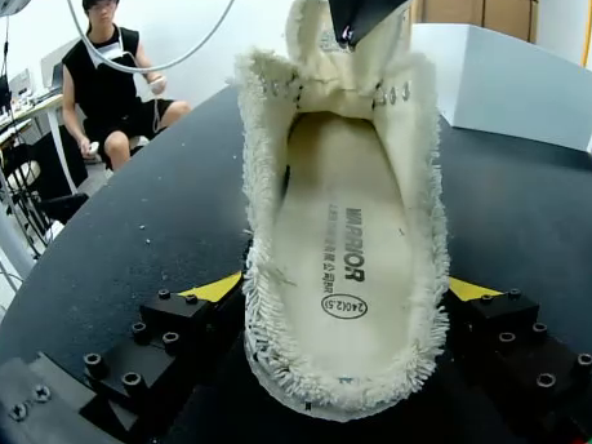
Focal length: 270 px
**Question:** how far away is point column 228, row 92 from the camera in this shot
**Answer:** 447 mm.

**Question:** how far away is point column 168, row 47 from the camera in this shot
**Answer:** 1372 mm.

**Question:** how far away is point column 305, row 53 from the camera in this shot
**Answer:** 144 mm.

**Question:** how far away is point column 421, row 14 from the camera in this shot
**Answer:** 945 mm.

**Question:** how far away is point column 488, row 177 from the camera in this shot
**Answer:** 205 mm.

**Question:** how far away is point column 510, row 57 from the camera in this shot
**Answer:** 215 mm.

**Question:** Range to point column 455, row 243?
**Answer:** 149 mm.

